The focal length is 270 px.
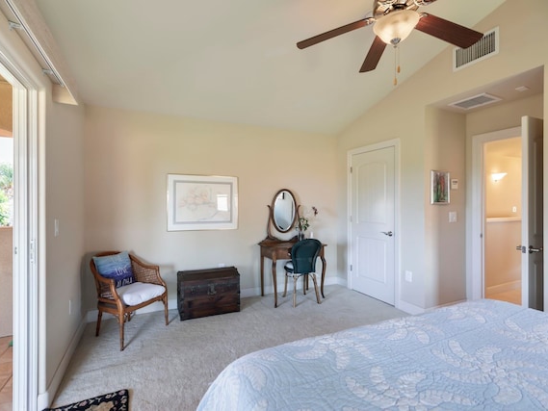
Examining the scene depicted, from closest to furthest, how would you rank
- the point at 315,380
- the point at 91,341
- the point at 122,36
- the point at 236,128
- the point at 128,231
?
the point at 315,380 → the point at 122,36 → the point at 91,341 → the point at 128,231 → the point at 236,128

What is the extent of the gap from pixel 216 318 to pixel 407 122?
3160 mm

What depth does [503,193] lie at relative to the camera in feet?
14.8

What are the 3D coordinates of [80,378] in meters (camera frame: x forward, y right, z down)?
(1.94, -1.43, 1.27)

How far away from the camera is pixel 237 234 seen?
12.0 feet

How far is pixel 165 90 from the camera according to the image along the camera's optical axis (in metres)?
2.85

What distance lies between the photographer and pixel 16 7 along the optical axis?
3.73 ft

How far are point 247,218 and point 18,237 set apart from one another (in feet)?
8.02

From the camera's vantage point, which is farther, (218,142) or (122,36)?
(218,142)

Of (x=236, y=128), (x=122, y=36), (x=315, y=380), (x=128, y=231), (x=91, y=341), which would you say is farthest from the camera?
(x=236, y=128)

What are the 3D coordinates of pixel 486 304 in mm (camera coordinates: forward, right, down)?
(1636, 1220, 570)

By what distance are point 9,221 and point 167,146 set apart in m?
1.66

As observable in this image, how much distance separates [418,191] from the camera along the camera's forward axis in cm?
317

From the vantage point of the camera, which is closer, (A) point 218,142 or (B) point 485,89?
(B) point 485,89

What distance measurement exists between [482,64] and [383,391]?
304 centimetres

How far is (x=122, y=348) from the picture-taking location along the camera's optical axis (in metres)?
2.34

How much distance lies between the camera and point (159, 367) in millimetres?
2113

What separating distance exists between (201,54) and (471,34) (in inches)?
78.5

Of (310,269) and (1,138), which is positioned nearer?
(1,138)

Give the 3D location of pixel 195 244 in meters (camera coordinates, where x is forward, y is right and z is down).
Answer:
(3.41, -1.00, 0.50)

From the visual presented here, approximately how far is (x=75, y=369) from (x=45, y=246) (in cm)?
106

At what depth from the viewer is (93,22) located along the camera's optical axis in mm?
1838

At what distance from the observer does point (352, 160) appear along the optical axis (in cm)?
411
